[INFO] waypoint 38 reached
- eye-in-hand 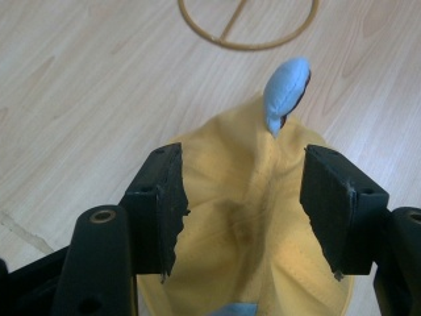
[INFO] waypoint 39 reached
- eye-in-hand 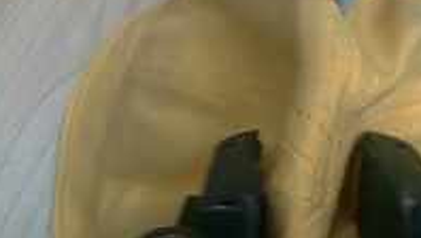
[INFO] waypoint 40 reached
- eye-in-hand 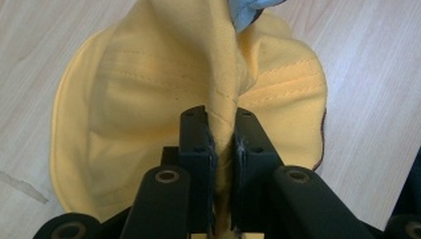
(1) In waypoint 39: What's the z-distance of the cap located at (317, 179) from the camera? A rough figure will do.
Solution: 9 cm.
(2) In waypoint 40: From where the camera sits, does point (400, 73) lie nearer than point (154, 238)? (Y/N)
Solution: N.
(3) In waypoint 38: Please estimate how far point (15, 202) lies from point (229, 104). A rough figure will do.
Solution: 22 cm.
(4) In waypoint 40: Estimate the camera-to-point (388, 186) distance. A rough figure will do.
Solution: 25 cm.
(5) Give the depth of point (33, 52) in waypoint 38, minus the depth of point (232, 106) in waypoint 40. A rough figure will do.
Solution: 22 cm.
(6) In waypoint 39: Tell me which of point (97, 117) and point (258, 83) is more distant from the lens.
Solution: Point (97, 117).
